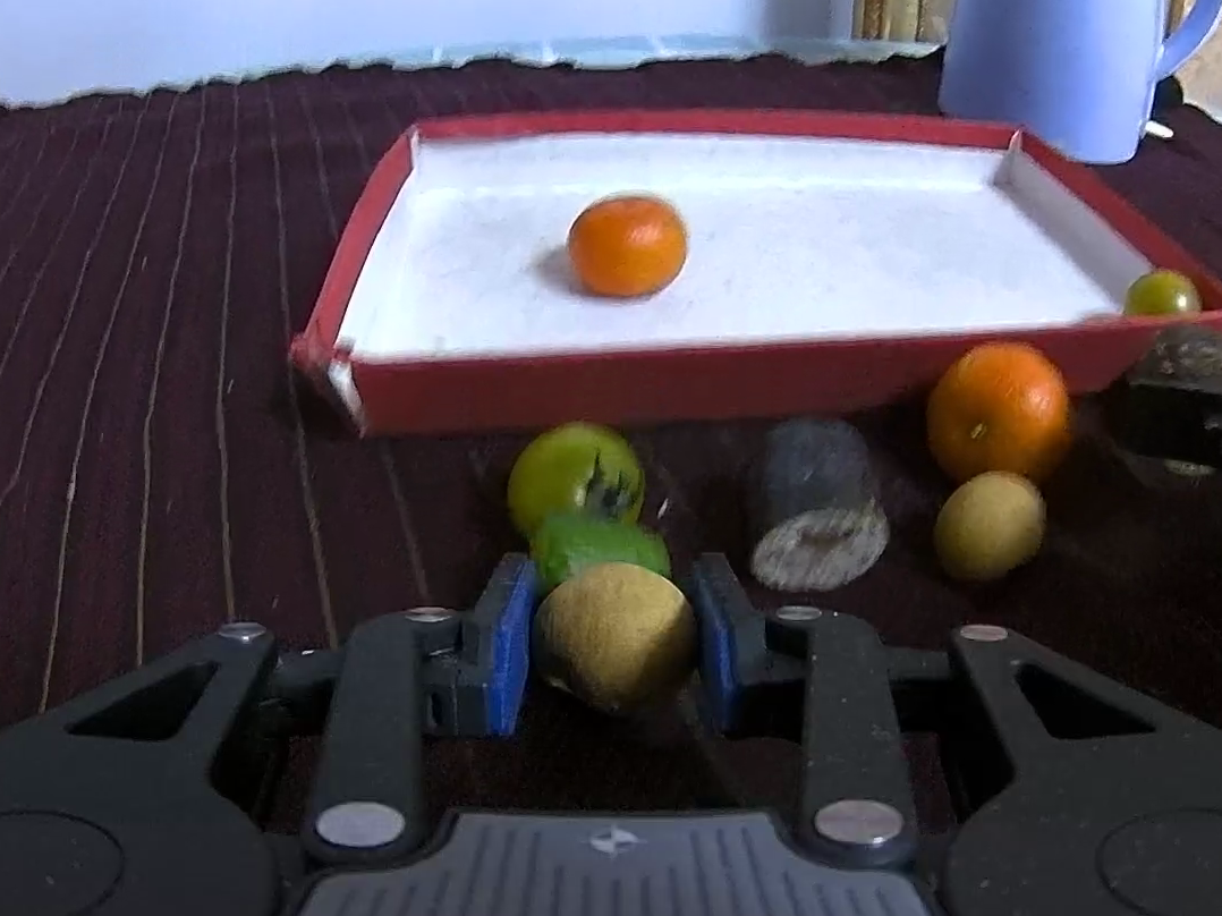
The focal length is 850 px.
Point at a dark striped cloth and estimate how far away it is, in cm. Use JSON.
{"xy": [31, 448], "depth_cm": 23.5}
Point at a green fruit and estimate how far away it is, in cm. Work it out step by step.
Pixel: (578, 468)
Edge pixels: (507, 488), (638, 465)
Size in the image = √((638 - 507)² + (488 - 465)²) = 133 px
Real size ≈ 3.2 cm
Depth = focal length · real size / size in the image = 850 · 3.2 / 133 = 20.5 cm
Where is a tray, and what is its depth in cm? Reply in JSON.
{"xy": [856, 248], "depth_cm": 34.9}
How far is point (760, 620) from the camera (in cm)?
11.1
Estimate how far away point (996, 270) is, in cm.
33.6
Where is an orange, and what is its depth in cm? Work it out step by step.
Pixel: (629, 243)
Edge pixels: (567, 246), (686, 246)
Size in the image = 686 - 567 = 119 px
Real size ≈ 4.3 cm
Depth = focal length · real size / size in the image = 850 · 4.3 / 119 = 30.7 cm
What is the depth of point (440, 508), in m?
0.224
